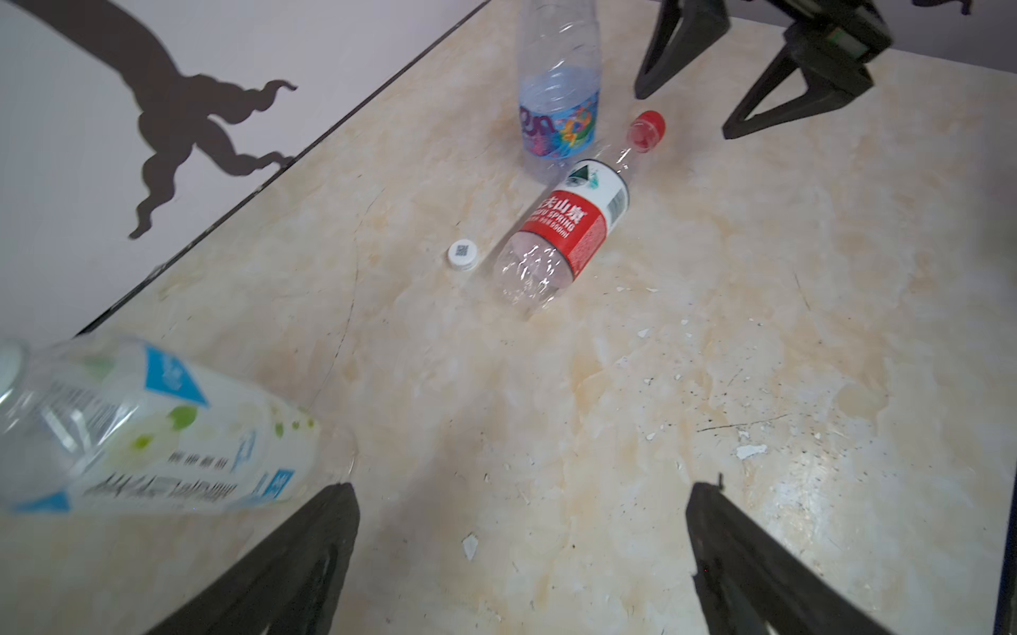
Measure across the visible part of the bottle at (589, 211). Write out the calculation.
Actual size ~ 5.7 cm
Opposite edges: (558, 185), (611, 230)
Size in pixels = sqrt((611 - 558)**2 + (230 - 185)**2) = 70 px
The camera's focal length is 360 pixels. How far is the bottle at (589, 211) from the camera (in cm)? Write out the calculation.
Depth = focal length * actual size / size in pixels = 360 * 5.7 / 70 = 29.3 cm
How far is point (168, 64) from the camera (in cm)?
37.2
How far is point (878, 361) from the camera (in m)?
0.27
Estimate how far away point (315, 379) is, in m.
0.32
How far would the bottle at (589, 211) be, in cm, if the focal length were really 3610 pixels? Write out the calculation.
Depth = focal length * actual size / size in pixels = 3610 * 5.7 / 70 = 294.0 cm
